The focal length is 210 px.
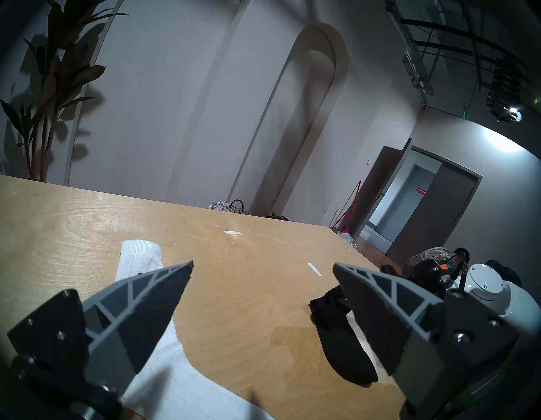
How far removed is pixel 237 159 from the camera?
1.84m

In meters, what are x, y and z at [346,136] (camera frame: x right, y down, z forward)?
(1.000, -0.902, 2.486)

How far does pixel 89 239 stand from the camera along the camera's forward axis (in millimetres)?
265

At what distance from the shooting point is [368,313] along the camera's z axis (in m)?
0.08

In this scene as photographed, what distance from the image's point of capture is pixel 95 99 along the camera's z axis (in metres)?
1.17

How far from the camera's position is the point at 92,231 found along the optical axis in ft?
0.92

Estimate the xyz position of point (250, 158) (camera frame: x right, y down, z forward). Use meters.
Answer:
(-0.161, -0.513, 2.108)

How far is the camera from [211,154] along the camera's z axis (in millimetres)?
1699

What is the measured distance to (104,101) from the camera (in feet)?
3.96

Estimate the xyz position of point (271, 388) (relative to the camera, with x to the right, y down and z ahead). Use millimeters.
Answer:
(6, 198, 200)

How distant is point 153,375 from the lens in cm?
15.8

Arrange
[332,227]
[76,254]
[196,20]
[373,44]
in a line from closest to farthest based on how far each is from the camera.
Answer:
[76,254]
[196,20]
[373,44]
[332,227]

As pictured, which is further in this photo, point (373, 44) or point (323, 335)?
point (373, 44)

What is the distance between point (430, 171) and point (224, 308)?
250.81 inches

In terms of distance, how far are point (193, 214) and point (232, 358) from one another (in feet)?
1.09

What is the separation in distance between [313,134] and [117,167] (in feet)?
6.45

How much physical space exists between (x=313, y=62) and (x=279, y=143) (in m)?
0.89

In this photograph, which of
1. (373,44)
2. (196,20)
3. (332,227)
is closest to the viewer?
(196,20)

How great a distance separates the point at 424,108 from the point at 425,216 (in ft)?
7.33

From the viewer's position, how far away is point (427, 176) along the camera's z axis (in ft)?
16.20

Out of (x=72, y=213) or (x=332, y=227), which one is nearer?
(x=72, y=213)

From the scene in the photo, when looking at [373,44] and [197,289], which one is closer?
[197,289]

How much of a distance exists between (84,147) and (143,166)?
0.45m
